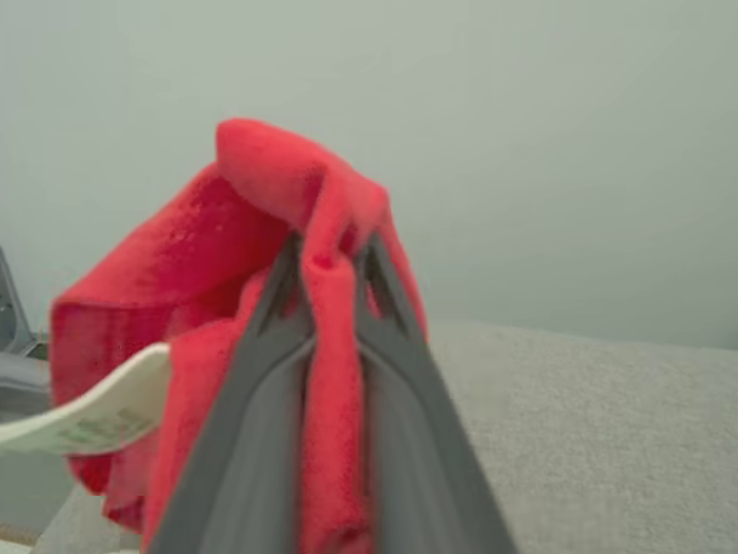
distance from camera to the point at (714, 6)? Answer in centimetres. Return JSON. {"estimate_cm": 51.6}
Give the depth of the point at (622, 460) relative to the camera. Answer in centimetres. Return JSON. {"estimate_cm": 31.5}
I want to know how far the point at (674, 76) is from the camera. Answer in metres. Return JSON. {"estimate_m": 0.551}
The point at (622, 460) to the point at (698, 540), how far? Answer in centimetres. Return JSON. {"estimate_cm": 4.7}
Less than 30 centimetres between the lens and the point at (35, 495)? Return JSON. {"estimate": false}
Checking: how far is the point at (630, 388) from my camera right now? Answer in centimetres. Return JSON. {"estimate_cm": 36.4}
